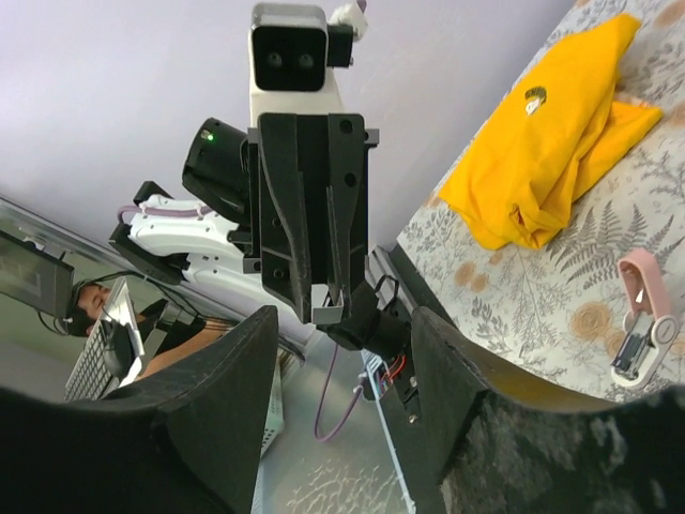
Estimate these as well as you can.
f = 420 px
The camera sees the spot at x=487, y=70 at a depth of 78.6 cm.
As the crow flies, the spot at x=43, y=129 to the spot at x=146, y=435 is 87.3 cm.
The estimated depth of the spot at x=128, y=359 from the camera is 75.1 cm.
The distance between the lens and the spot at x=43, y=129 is 72.0 cm.
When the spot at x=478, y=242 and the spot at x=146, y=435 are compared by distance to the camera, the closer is the spot at x=146, y=435.
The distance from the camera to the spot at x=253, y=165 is 25.3 cm.
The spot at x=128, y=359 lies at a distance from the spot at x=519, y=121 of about 74.7 cm.
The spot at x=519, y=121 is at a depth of 55.0 cm.
